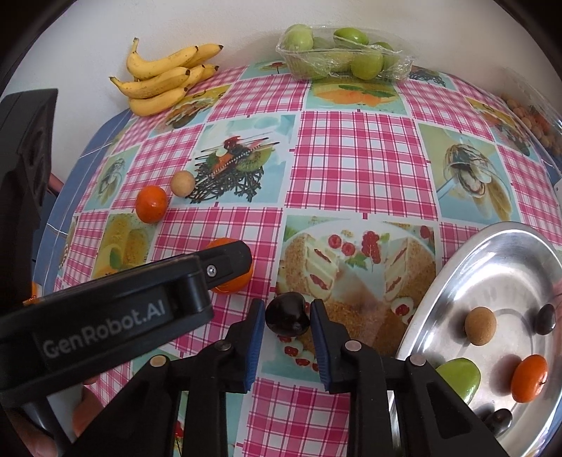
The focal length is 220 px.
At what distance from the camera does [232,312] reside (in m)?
0.15

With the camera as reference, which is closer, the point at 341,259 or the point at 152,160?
the point at 341,259

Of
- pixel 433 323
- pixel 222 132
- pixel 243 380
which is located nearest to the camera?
pixel 243 380

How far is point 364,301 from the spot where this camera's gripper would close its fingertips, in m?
0.05

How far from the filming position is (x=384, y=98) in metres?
0.19

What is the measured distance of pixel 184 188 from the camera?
0.18 m

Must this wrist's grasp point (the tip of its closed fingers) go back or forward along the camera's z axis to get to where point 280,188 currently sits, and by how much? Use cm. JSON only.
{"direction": "forward", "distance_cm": 4.3}

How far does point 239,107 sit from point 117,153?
25.6 cm

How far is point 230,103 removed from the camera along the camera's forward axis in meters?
0.24

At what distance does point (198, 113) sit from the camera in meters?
0.25

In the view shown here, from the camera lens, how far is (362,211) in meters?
0.15

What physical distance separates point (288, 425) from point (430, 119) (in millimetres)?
313

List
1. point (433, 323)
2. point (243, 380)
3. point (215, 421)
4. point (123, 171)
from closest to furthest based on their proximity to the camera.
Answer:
point (215, 421)
point (243, 380)
point (433, 323)
point (123, 171)

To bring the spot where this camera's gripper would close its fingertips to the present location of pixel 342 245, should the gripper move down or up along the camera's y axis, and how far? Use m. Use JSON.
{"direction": "up", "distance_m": 0.038}

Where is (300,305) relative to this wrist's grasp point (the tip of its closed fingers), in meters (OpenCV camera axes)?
(0.008, -0.003, -0.008)

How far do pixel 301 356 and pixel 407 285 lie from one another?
0.09 metres

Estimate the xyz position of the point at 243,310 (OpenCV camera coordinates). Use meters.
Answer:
(-0.029, 0.044, 0.145)

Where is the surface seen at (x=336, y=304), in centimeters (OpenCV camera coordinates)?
(3.3, 3.6, 13.4)

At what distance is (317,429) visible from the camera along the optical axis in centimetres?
10.5

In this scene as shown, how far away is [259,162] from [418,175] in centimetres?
14.3

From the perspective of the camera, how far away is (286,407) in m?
0.12

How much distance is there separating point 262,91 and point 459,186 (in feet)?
0.87

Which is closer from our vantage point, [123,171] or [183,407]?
[183,407]

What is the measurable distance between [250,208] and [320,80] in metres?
0.21

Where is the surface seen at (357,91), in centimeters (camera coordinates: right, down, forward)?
(8.8, -19.0, 20.2)

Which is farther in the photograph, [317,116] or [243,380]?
[317,116]

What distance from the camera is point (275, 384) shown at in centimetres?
12.3
